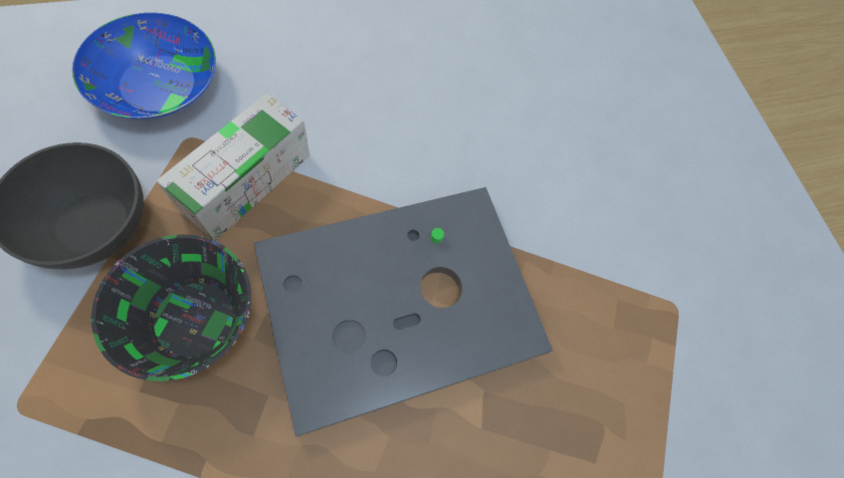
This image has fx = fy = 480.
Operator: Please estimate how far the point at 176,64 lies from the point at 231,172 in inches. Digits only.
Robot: 6.9
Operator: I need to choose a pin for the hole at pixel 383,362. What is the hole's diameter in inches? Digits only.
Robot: 0.8
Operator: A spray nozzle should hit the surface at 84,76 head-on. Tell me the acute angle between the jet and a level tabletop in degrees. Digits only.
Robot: 36
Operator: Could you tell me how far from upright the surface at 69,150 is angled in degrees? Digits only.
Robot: 6
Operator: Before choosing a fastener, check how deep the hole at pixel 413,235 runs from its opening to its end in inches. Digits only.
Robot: 0.3
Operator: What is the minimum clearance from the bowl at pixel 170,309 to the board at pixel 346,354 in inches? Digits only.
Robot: 0.7
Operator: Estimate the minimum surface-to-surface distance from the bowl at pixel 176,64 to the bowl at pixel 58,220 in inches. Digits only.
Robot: 1.4
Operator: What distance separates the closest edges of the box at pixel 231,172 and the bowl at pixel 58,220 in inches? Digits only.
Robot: 0.7
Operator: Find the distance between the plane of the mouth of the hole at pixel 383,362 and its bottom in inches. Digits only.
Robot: 0.4
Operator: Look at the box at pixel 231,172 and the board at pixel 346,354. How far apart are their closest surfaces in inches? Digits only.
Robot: 1.2
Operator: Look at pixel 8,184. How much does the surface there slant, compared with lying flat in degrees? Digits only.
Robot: 86
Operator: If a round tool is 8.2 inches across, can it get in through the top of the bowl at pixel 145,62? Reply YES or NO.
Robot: NO
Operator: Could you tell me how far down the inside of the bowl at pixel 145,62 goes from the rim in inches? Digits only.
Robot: 1.1
